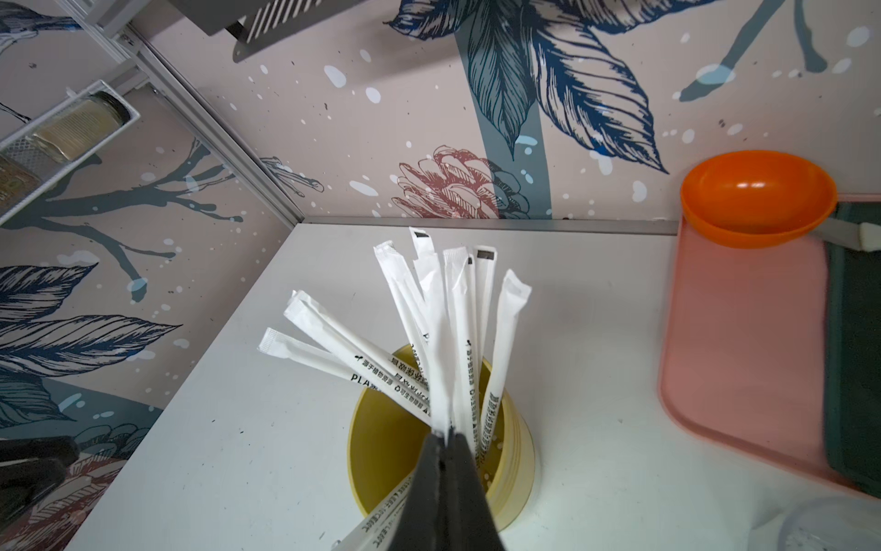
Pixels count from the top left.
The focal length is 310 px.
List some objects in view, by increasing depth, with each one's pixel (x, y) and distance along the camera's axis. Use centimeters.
yellow cup: [385, 441]; 24.2 cm
pink tray: [742, 365]; 28.0 cm
orange bowl: [749, 199]; 32.8 cm

